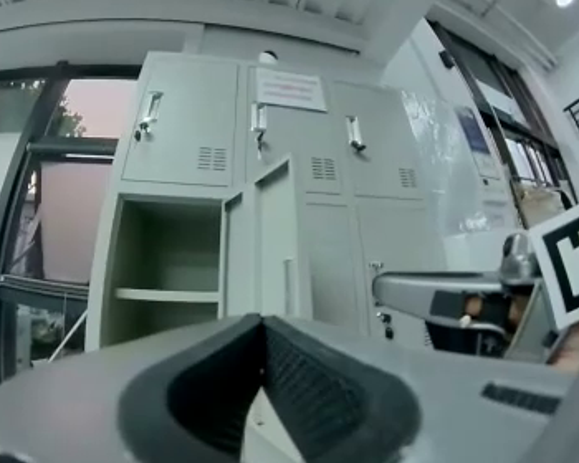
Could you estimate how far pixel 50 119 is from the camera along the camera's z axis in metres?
1.057

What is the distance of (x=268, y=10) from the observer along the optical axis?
122.5cm

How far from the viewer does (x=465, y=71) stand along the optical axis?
2.611 m

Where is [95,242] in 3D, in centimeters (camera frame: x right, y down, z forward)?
(-102.1, 8.8, 110.8)

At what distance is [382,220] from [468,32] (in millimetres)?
4829

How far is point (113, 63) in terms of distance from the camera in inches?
48.02

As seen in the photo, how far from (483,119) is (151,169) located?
3.550m

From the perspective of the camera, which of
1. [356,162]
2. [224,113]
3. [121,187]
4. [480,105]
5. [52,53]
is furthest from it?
[480,105]

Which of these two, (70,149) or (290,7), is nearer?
(70,149)

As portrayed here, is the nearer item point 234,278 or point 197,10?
point 234,278

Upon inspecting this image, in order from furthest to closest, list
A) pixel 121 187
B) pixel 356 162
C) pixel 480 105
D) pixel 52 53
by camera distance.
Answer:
pixel 480 105 > pixel 52 53 > pixel 356 162 > pixel 121 187

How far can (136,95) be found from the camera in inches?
20.95

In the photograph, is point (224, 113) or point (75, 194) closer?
point (224, 113)

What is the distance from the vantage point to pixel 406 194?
28.07 inches

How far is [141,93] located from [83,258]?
1.035 m

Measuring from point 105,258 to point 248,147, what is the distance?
1.379 ft

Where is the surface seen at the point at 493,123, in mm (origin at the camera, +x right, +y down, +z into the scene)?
(2551, -1224, 2456)

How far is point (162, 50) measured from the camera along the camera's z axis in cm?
121.2

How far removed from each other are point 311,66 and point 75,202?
5.338ft

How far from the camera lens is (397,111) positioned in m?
0.801

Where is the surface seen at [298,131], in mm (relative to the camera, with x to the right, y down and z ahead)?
(28, -274, 650)

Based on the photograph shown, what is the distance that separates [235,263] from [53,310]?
1270 mm

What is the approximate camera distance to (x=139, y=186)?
494mm
